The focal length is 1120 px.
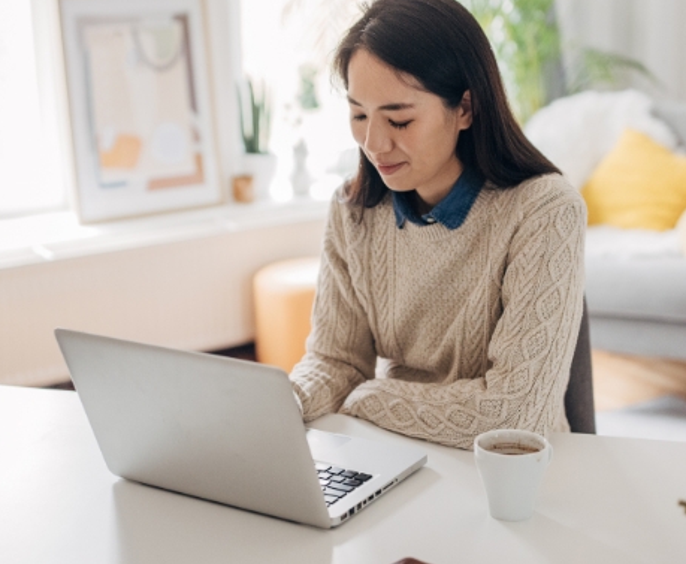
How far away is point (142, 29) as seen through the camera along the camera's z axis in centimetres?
364

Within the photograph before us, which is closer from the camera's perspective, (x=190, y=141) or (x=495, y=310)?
(x=495, y=310)

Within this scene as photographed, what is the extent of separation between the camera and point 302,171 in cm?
404

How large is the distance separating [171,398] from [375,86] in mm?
604

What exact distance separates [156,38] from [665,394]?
6.57ft

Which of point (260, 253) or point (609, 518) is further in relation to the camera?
point (260, 253)

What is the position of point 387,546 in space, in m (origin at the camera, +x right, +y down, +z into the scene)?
(0.05, 0.27, 1.17)

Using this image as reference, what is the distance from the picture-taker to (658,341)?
327 centimetres

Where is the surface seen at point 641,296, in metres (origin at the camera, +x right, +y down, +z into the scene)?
(0.86, 0.04, 3.23)

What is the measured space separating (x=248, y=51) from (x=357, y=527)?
10.2ft

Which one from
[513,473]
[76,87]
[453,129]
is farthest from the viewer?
[76,87]

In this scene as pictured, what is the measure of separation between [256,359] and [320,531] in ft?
8.74

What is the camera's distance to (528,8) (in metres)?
3.90

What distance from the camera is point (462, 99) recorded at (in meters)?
1.65

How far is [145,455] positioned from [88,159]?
245 cm

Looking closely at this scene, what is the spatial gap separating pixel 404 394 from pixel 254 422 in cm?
38

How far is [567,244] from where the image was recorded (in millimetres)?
1542

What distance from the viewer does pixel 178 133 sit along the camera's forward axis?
3749 millimetres

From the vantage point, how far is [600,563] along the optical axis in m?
1.13

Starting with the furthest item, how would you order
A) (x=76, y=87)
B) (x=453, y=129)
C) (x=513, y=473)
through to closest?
(x=76, y=87)
(x=453, y=129)
(x=513, y=473)

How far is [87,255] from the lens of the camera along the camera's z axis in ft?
11.3

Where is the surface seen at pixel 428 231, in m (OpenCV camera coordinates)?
(0.13, -0.08, 1.73)

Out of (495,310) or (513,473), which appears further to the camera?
(495,310)
